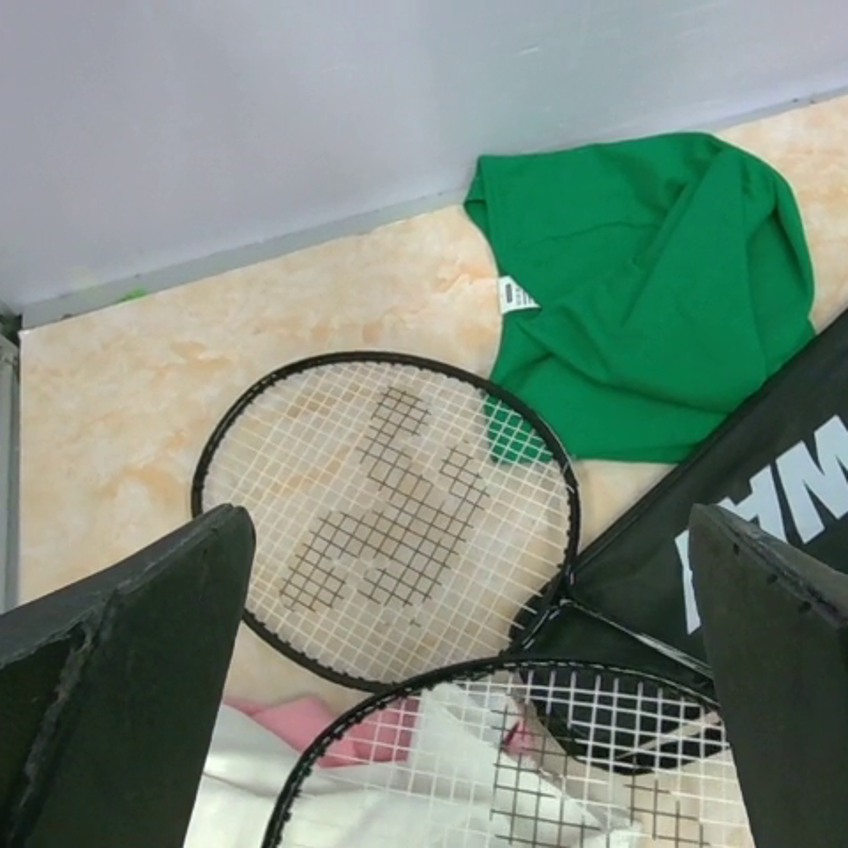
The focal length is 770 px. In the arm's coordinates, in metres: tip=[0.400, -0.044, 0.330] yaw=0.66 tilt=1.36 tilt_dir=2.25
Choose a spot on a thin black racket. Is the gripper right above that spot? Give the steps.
Thin black racket: at (446, 769)
Going straight down, the gripper lands at: (538, 719)
Offset right in the image ≈ -0.044 m
Offset up in the image ≈ -0.026 m
Image right, in the arm's axes = (cos(yaw), sin(yaw)) = (cos(0.66), sin(0.66)) = (0.790, 0.613)
Image up, in the arm's axes = (-sin(yaw), cos(yaw)) = (-0.613, 0.790)
Move = offset right × image right + offset up × image up = -0.044 × (0.790, 0.613) + (-0.026) × (-0.613, 0.790) = (-0.019, -0.048) m
Goal = tip + move = (0.400, -0.044) + (-0.019, -0.048) = (0.381, -0.092) m
Length of the move = √((-0.019)² + (-0.048)²) = 0.052 m
Lined up (within 0.02 m)? 0.052 ≥ 0.02, so no
